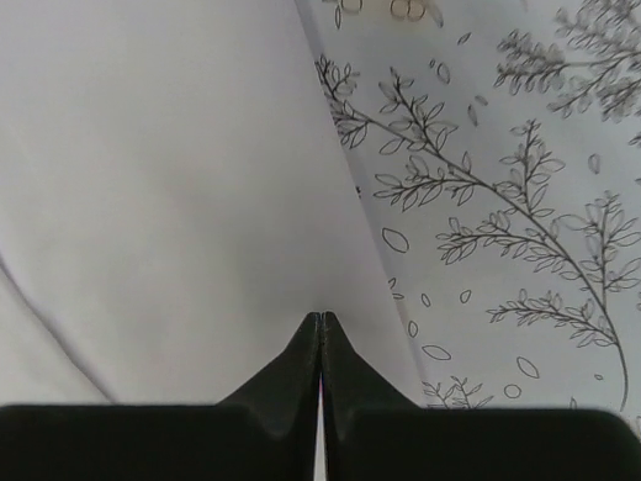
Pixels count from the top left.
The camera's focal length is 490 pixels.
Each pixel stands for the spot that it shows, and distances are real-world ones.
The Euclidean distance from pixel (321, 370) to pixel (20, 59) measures 128 millimetres.
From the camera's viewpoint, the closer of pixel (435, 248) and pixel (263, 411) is pixel (263, 411).
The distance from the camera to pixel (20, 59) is 145 millimetres.
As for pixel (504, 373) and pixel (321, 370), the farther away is pixel (504, 373).
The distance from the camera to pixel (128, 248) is 166 millimetres.
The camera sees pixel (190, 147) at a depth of 149 millimetres.
